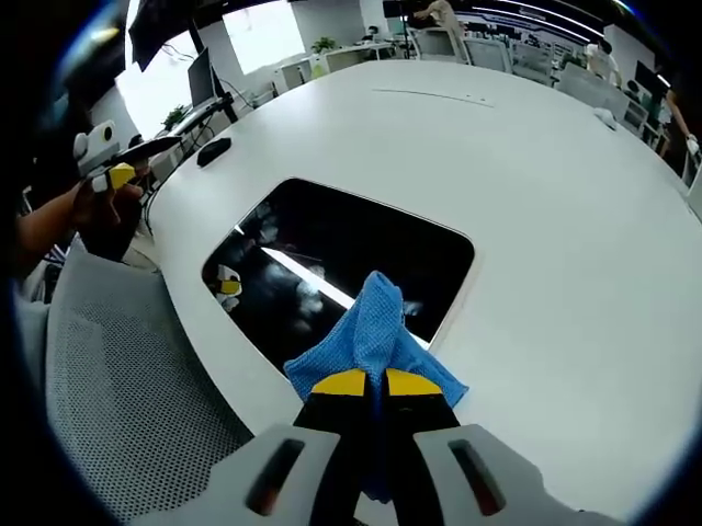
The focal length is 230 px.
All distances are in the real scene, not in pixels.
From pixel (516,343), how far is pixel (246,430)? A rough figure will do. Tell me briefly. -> The distance is about 211 mm.
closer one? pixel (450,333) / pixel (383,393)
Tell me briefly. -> Pixel (383,393).
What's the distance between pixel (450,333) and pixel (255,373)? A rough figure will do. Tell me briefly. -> It comes to 140 mm.
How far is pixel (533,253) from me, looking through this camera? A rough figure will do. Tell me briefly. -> Somewhere near 151 mm.
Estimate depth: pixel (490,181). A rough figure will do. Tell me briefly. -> The depth is 204 mm.
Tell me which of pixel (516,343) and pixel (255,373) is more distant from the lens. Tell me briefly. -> It's pixel (255,373).
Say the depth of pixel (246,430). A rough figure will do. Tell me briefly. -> Pixel (246,430) sits about 134 mm away.
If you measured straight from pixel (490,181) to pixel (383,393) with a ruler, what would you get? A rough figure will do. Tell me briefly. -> Estimated: 223 mm.
